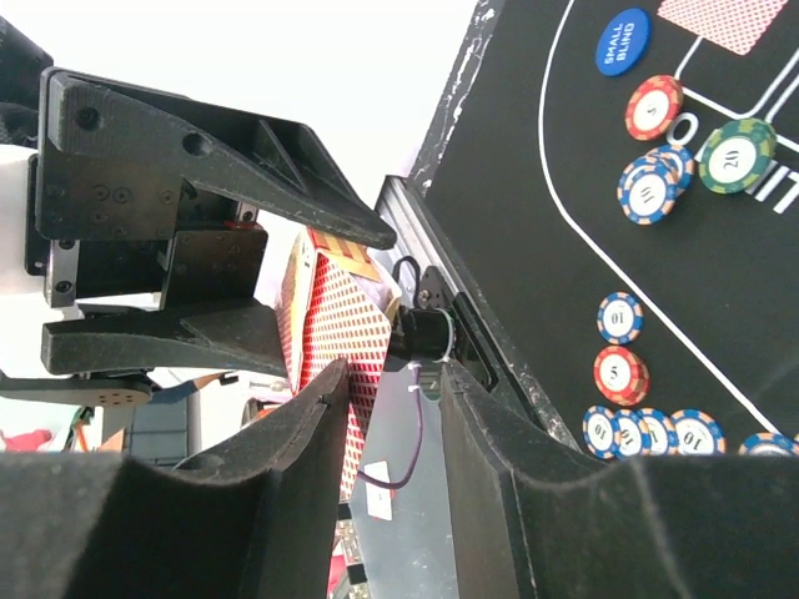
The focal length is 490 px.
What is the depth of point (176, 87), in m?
0.602
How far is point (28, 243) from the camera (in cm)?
18.7
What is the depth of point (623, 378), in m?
0.356
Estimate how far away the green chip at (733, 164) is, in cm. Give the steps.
Physical size ≈ 4.6 cm
Endpoints: (724, 194), (750, 118)
Size in pixels = sqrt((750 - 724)^2 + (194 - 118)^2) = 80 px
Distance = focal length * physical size / size in pixels = 490 * 4.6 / 80 = 28.2 cm
